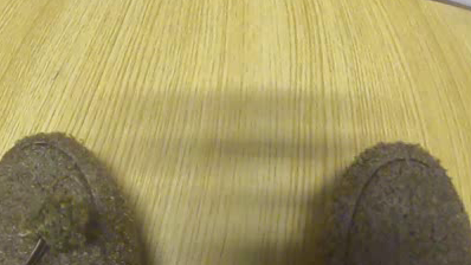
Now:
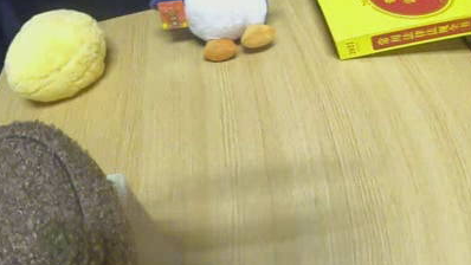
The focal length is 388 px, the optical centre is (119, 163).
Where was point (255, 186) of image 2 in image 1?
[0, 57]
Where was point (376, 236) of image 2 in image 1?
[114, 136]
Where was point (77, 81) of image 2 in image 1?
out of view
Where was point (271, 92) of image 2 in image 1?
out of view
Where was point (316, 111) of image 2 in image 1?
out of view
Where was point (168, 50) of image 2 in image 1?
out of view
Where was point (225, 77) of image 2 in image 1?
out of view
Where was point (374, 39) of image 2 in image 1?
out of view
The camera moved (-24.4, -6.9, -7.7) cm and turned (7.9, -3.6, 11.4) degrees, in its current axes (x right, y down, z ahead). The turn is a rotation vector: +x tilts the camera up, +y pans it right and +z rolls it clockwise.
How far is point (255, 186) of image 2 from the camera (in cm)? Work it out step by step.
In image 1: (0, 57)
Lens distortion: too large to triangulate
Depth ~ 40.5 cm
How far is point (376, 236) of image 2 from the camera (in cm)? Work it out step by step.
In image 1: (114, 136)
Lens distortion: too large to triangulate
Depth ~ 32.0 cm
